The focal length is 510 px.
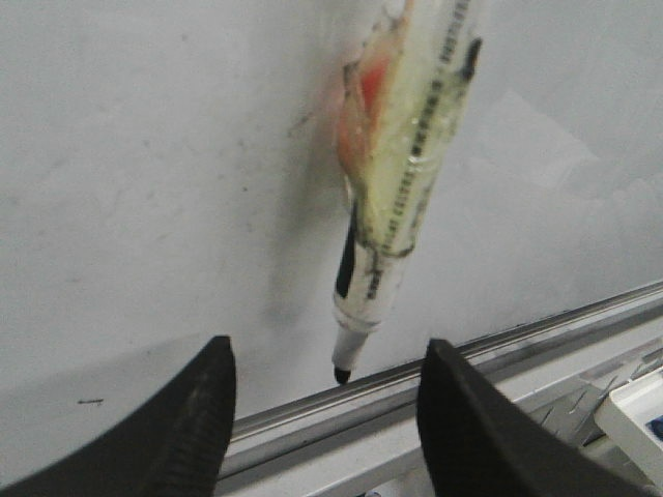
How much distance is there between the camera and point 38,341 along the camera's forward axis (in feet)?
0.342

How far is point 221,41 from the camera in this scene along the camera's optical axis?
92mm

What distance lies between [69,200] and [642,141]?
0.647 ft

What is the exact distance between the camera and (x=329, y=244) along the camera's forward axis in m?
0.135

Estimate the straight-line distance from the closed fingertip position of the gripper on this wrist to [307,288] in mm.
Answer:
29

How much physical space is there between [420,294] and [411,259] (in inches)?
0.77

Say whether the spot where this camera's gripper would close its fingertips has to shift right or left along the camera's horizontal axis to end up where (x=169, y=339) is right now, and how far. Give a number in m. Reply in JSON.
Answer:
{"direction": "left", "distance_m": 0.039}

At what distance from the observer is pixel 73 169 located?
3.54 inches

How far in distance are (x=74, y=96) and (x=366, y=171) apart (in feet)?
0.171

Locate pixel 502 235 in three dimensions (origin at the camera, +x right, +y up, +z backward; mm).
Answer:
(60, -3, -181)

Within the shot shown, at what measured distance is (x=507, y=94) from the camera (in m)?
0.141

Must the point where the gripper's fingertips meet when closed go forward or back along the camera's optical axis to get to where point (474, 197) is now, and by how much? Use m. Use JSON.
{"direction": "forward", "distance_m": 0.043}

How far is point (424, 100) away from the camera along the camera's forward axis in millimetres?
91

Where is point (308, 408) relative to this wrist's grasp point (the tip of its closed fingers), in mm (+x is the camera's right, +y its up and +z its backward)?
(-8, -27, -55)

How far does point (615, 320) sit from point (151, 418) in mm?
285

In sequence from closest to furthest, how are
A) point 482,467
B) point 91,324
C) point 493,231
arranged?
point 482,467, point 91,324, point 493,231

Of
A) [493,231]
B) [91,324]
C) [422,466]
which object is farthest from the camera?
[422,466]

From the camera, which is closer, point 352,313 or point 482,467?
point 482,467

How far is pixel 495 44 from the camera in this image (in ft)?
0.421

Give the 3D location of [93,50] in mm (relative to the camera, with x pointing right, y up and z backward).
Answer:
(-38, 28, -82)

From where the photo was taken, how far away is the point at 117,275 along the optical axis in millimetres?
106

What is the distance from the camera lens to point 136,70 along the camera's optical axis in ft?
0.285

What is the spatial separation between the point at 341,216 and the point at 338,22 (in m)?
0.048

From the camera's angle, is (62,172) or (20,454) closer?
(62,172)

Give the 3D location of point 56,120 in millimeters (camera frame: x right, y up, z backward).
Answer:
(-45, 18, -85)

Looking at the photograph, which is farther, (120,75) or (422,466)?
(422,466)

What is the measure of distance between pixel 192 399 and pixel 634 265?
256 mm
